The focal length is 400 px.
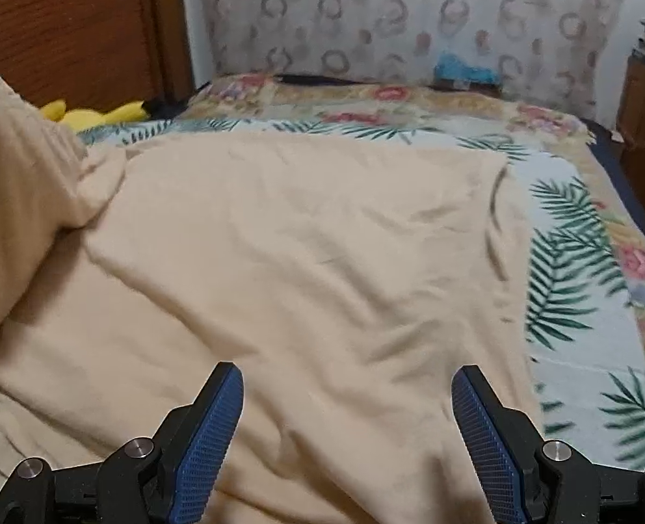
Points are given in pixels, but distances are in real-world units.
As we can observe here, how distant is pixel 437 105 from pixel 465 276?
118.7 centimetres

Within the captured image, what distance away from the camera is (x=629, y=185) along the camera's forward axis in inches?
32.71

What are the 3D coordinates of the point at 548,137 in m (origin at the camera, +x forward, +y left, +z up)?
(1.046, -0.687, 0.386)

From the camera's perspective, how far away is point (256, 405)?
0.547ft

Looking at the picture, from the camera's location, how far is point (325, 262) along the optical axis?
0.239 m

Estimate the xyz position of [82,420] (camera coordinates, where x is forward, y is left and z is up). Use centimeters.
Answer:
(16.1, 12.0, -7.8)

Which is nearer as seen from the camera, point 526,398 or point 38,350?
point 526,398

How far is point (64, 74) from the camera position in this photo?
872mm

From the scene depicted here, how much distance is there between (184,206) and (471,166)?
229 millimetres

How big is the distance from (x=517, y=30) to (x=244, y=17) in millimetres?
1456

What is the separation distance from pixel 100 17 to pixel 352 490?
1354mm

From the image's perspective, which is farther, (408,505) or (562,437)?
(562,437)

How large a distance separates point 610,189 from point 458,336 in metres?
0.940

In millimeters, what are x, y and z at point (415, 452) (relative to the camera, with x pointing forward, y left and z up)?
(133, -33, -70)

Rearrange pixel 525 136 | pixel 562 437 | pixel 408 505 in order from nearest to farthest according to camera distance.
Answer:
pixel 408 505 → pixel 562 437 → pixel 525 136

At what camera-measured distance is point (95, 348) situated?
199mm

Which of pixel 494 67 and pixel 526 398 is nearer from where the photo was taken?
pixel 526 398

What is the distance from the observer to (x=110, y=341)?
0.664 feet

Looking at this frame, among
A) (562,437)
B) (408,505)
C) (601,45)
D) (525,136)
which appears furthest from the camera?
(601,45)

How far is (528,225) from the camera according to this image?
0.250 m

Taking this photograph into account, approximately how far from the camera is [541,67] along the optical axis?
1.609 meters

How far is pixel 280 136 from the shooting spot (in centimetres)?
37.6

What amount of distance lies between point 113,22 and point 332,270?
1.278 meters
